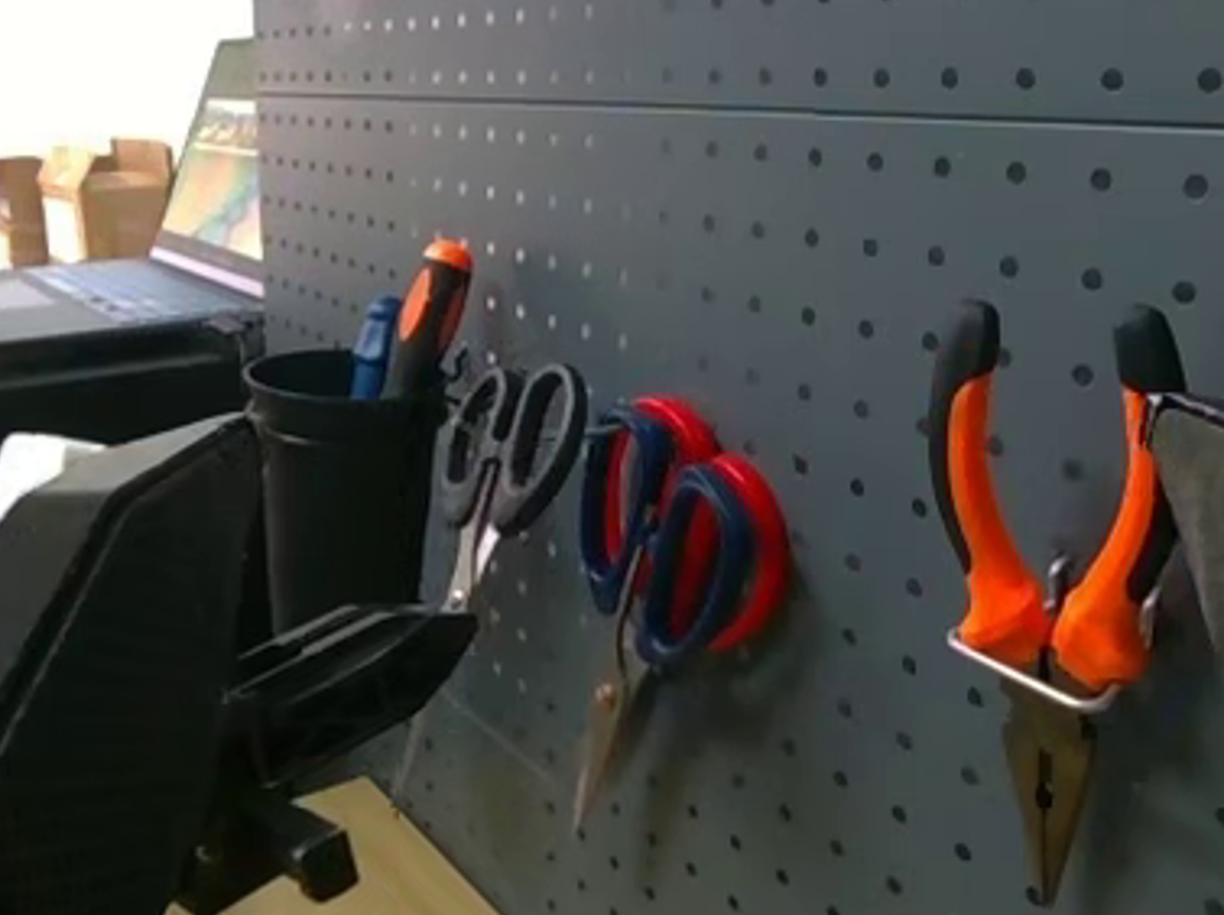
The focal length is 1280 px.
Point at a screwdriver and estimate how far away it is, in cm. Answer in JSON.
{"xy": [436, 293], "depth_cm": 51.4}
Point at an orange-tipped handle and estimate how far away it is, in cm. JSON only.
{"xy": [1008, 608], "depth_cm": 30.0}
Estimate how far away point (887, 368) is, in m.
0.36
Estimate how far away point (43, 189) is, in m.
1.52
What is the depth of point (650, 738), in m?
0.48
